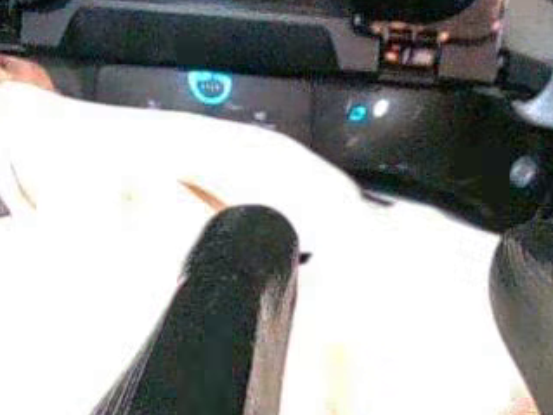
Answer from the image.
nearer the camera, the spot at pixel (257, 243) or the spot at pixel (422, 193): spot at pixel (257, 243)
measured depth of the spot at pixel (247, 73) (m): 0.575
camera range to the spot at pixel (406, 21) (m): 0.542
